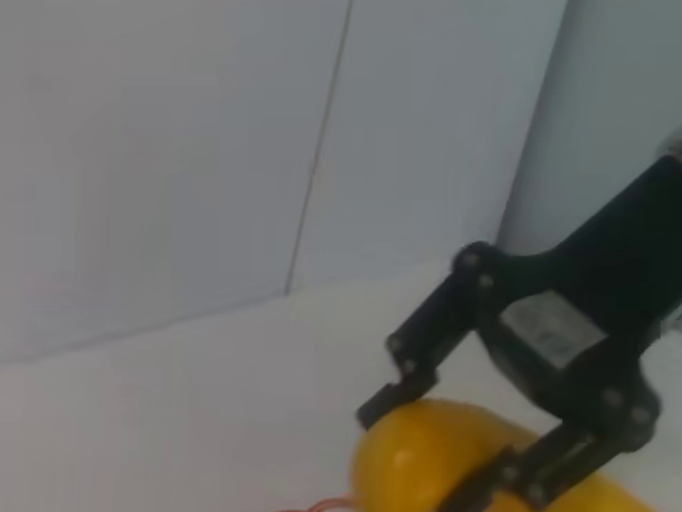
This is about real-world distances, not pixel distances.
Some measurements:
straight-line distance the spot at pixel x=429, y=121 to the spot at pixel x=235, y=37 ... 0.288 meters
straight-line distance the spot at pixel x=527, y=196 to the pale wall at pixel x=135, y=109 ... 0.593 meters
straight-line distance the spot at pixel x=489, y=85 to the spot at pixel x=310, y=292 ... 0.284 meters
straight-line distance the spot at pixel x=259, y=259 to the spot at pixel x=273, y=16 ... 0.192 meters
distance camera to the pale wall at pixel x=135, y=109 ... 0.557 meters
